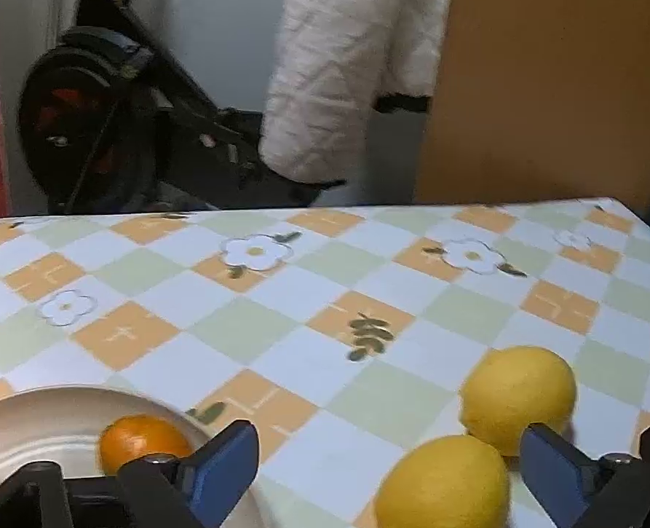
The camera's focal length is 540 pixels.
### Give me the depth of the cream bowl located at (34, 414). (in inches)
10 inches

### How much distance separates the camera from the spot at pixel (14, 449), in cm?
24 centimetres

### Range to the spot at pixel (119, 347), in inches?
13 inches

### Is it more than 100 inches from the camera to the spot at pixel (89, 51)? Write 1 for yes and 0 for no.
0

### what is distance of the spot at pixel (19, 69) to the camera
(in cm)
129 centimetres

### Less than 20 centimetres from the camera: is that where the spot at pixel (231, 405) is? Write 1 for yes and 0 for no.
0

